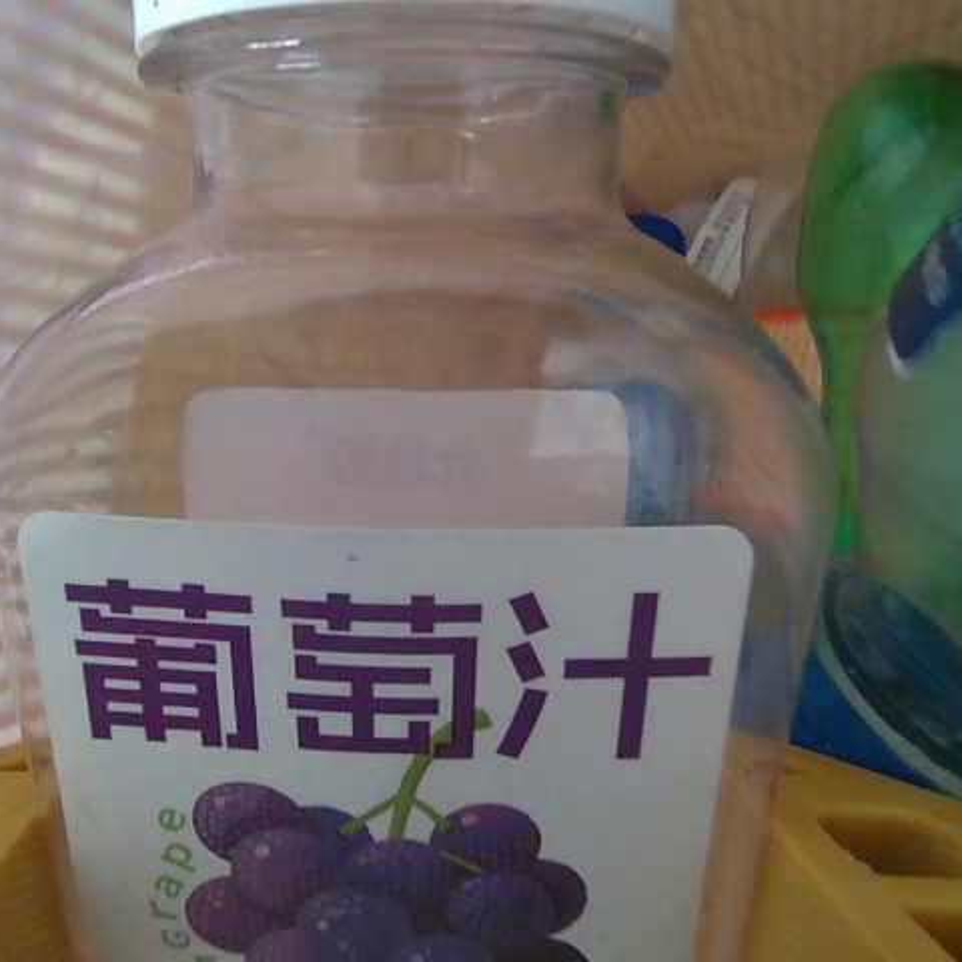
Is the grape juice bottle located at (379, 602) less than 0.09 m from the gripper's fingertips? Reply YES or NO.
YES
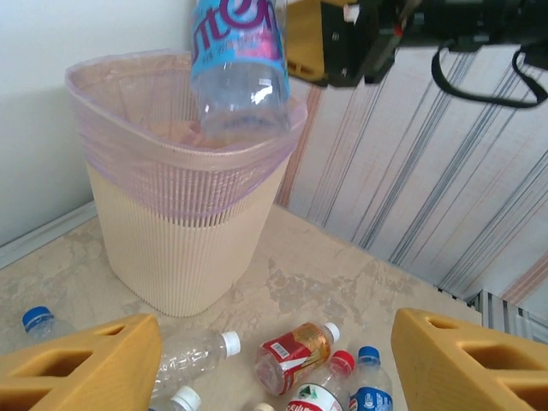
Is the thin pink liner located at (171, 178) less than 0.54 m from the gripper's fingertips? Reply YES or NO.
YES
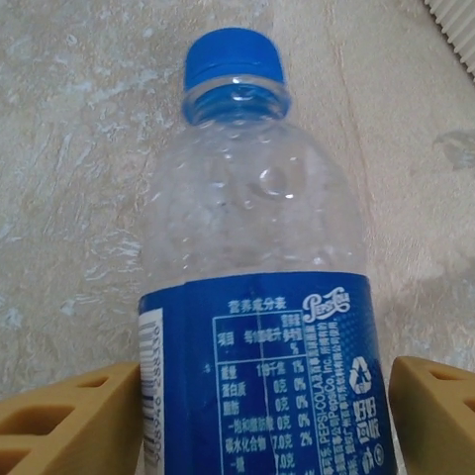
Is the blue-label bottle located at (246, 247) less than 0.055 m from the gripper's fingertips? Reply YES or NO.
YES
